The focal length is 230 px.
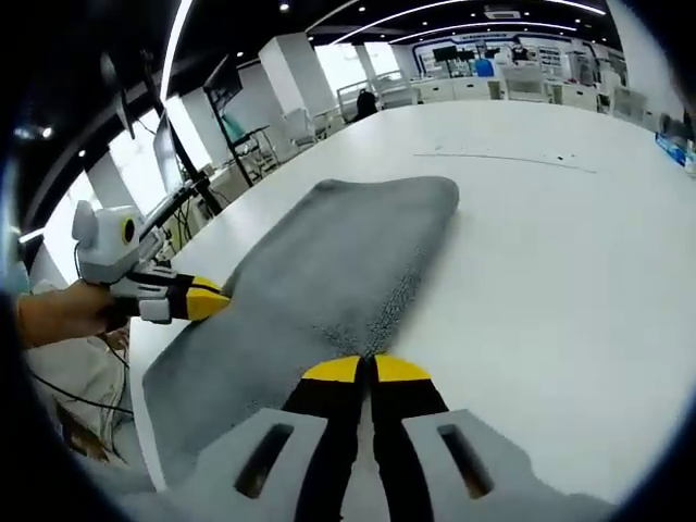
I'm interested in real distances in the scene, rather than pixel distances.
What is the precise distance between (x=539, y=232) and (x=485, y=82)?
2488mm

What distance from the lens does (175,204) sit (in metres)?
0.478

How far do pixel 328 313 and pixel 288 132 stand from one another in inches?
143.36

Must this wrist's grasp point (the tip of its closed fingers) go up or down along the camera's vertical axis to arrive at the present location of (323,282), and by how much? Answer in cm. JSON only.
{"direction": "up", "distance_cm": 3.5}

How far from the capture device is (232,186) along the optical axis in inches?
76.92

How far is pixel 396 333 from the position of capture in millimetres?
136

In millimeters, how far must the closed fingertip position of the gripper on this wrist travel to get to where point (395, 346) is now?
11

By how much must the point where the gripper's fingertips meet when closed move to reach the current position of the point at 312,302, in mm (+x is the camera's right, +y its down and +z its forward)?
(-42, -22, 21)

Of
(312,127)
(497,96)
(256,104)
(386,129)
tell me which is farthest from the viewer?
(256,104)

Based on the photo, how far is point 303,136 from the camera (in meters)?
2.950

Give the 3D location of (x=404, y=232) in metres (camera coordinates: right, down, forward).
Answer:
(0.034, -0.016, 0.174)

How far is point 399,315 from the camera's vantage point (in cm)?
13.4

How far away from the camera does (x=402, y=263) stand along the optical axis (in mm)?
152

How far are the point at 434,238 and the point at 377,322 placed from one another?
0.260 ft

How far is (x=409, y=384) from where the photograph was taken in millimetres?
80

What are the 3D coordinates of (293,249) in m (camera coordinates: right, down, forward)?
(-0.061, -0.003, 0.205)

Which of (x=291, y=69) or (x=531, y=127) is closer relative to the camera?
(x=531, y=127)

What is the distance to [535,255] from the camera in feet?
0.442

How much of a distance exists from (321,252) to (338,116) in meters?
3.178

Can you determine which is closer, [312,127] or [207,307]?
[207,307]

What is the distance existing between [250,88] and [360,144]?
5090 millimetres

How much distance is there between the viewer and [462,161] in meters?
0.277

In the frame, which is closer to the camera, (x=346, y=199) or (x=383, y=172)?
(x=346, y=199)

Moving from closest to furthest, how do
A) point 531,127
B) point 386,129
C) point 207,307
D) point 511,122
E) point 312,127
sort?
point 207,307 < point 531,127 < point 511,122 < point 386,129 < point 312,127

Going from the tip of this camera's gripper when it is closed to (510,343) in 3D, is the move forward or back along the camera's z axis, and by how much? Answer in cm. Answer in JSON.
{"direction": "back", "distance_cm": 2.5}

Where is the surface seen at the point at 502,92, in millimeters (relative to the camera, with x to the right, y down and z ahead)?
(1505, -1682, 1612)

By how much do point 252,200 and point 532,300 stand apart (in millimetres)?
526
